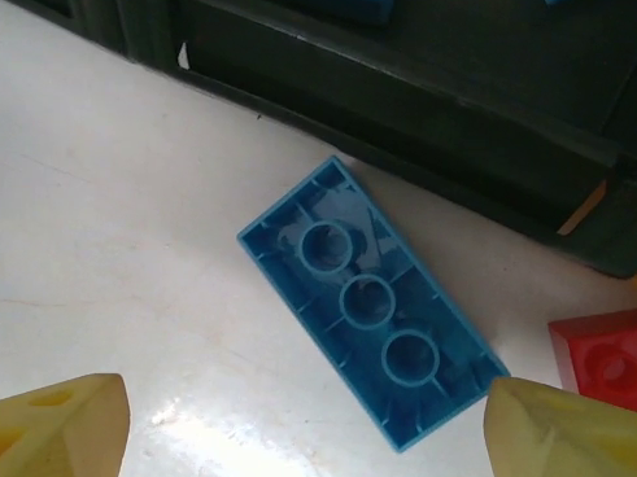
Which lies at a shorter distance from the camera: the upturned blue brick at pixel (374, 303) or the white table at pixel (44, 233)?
upturned blue brick
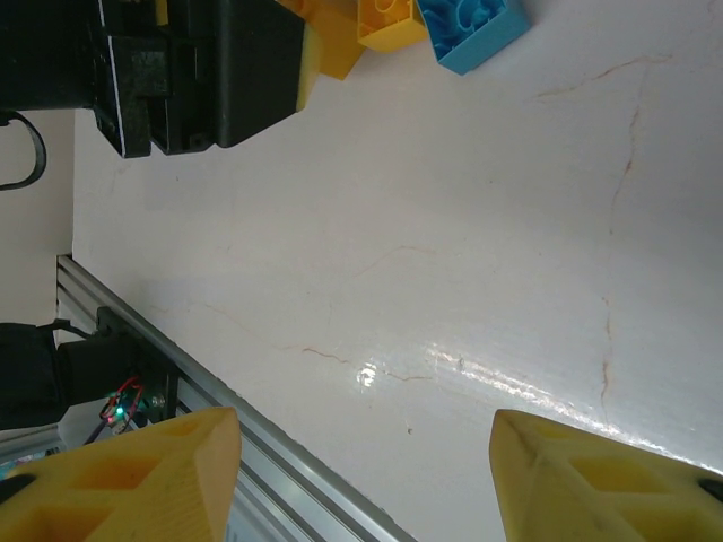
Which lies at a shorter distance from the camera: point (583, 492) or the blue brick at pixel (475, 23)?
point (583, 492)
